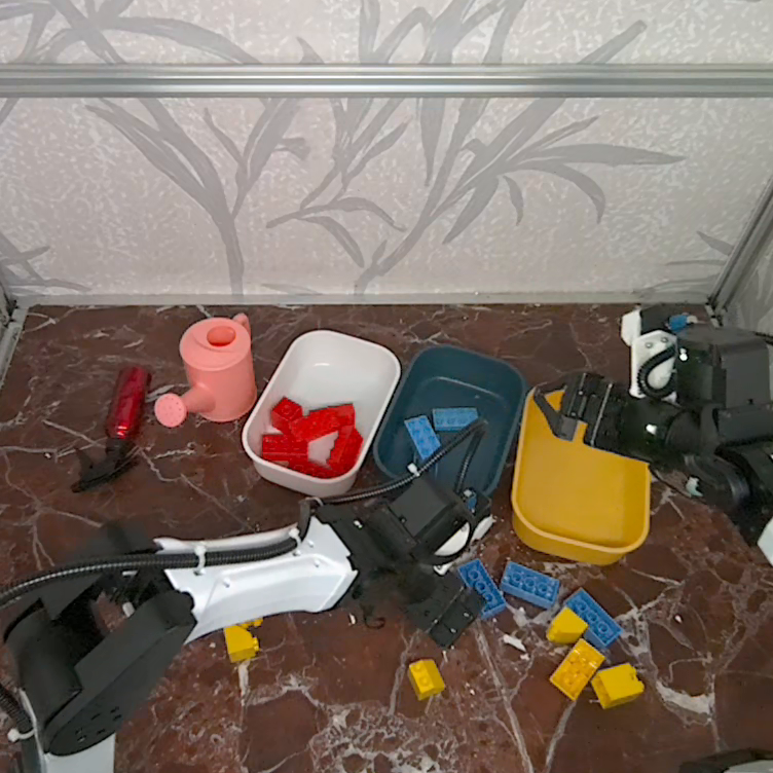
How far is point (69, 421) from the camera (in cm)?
108.3
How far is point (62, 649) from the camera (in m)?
0.483
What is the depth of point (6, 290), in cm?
124.7
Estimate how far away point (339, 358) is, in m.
1.096
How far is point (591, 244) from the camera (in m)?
1.201
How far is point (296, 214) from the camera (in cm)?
115.3
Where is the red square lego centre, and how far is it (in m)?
(286, 414), 1.039 m
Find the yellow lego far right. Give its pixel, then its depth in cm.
(620, 684), 83.0 cm
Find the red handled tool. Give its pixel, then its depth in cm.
(130, 391), 106.1 cm
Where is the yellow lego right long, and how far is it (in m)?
(573, 674), 0.849 m
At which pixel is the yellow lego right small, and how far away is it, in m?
(566, 626), 0.869 m
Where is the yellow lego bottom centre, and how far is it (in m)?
(427, 681), 0.829 m
